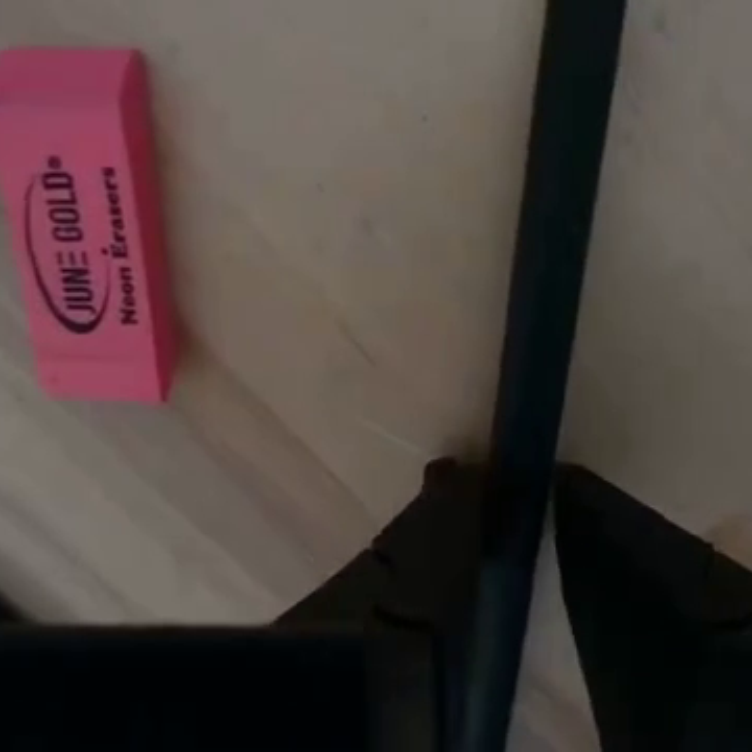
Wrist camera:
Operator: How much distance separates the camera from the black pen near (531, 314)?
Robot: Close to 9.2 cm.
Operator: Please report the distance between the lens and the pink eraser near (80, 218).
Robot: Its depth is about 9.1 cm.
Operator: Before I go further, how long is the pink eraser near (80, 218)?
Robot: 4.7 cm end to end.
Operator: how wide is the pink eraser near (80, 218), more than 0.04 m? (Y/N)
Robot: N
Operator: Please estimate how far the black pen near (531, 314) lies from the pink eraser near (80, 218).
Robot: Around 6.2 cm.
